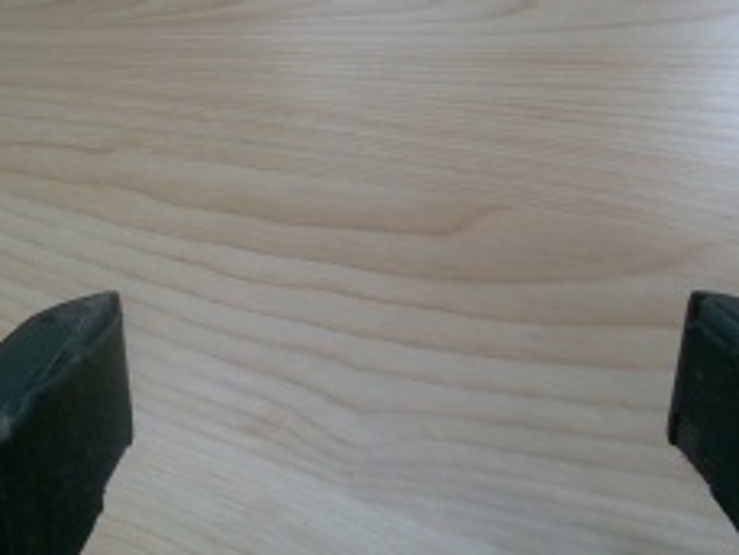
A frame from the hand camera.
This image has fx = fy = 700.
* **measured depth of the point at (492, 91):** 21.7 centimetres
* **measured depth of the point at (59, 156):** 24.3 centimetres
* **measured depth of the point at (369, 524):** 13.8 centimetres
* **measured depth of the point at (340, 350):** 16.7 centimetres
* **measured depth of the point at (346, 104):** 22.7 centimetres
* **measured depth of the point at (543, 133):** 20.0 centimetres
